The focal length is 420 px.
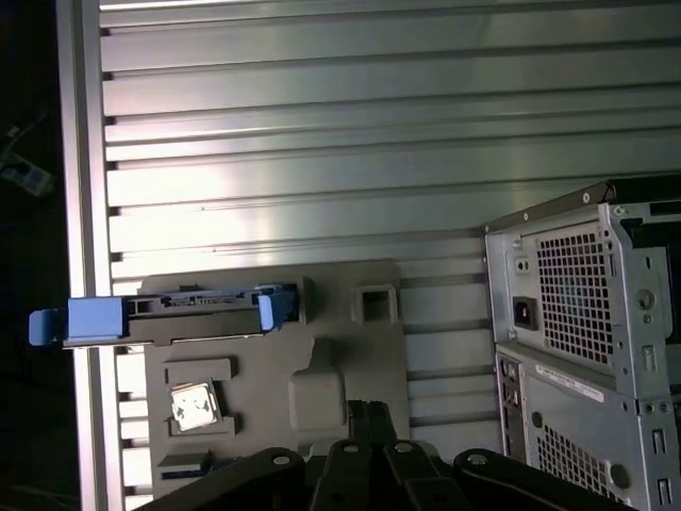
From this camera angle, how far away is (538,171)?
1.213 ft

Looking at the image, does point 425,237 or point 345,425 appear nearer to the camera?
point 345,425

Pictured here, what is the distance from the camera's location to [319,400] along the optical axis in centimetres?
21.4

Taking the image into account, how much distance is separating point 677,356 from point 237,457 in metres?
0.311

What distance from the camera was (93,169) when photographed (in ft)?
1.186

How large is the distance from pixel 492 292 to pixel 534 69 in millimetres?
203

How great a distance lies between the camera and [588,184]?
370mm

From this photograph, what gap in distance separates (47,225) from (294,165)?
109.6 centimetres

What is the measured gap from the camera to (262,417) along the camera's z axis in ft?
1.150

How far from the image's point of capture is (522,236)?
1.049ft

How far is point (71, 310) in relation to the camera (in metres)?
0.201

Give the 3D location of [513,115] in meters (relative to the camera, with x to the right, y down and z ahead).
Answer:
(0.153, -0.129, 0.371)

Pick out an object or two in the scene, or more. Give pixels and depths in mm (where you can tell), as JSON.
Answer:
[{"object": "disk", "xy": [161, 315], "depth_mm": 207}, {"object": "grey holder", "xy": [346, 373]}, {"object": "blue plastic rail", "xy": [90, 320], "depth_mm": 200}, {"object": "ribbed metal table", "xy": [320, 160], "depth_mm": 366}]

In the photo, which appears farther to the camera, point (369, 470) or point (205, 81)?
point (205, 81)

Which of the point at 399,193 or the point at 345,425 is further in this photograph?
the point at 399,193

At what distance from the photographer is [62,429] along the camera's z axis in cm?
114.4

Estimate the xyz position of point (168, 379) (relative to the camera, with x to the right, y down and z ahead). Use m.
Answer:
(-0.140, 0.096, 0.341)

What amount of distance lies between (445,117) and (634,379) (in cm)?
25.8
